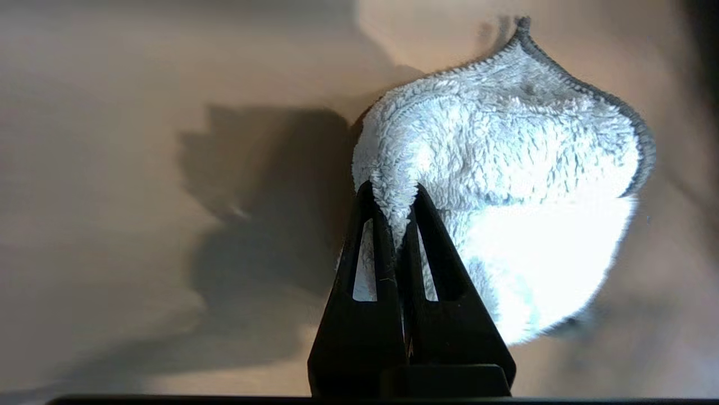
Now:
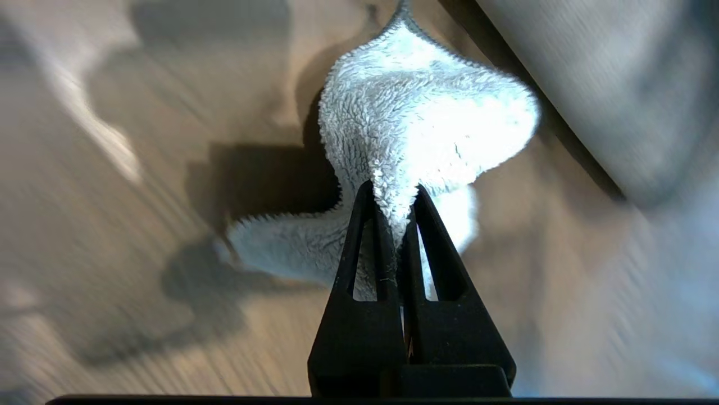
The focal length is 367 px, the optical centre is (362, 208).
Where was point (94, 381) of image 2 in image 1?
[229, 359]
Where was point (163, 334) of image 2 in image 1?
[307, 327]
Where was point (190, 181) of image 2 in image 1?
hidden
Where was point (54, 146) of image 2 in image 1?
[289, 107]
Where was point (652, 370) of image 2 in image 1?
out of view
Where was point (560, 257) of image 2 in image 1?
[691, 331]
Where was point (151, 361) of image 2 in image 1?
[286, 351]
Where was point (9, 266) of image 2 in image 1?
[202, 225]
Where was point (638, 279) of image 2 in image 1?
out of view
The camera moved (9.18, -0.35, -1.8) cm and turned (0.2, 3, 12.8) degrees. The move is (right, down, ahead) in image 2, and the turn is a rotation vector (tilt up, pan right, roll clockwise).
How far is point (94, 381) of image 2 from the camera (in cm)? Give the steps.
In image 1: (229, 359)
Lens distortion: small
With the camera's turn undone = (229, 359) rotated by (-0.2, -3, -12.8) degrees = (245, 392)
Shift in x = 245 - 94 = 151 px
Pixels from centre = 245 - 362 = -117 px
Depth = (focal length · move right - pixels from centre · move ahead) / shift = (367 · 9.18 - (-117) · (-1.8)) / 151 = (3369.06 - 210.6) / 151 = 3158.46 / 151 = 20.9 cm
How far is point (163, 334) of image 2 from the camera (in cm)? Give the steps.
In image 1: (307, 327)
Lens distortion: small
With the camera's turn undone = (307, 327) rotated by (-0.2, -3, -12.8) degrees = (316, 341)
Shift in x = 316 - 163 = 153 px
Pixels from centre = 316 - 362 = -46 px
Depth = (focal length · move right - pixels from centre · move ahead) / shift = (367 · 9.18 - (-46) · (-1.8)) / 153 = (3369.06 - 82.8) / 153 = 3286.26 / 153 = 21.5 cm
